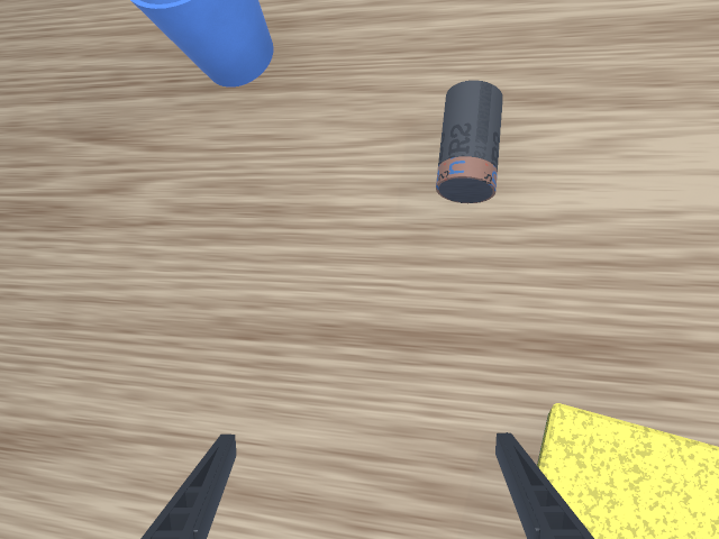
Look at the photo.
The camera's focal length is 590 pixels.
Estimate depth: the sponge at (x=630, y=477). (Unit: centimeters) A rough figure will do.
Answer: 24
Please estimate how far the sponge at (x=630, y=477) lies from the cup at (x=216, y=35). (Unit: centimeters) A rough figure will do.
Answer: 32
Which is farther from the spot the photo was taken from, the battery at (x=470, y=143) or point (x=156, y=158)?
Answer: point (x=156, y=158)
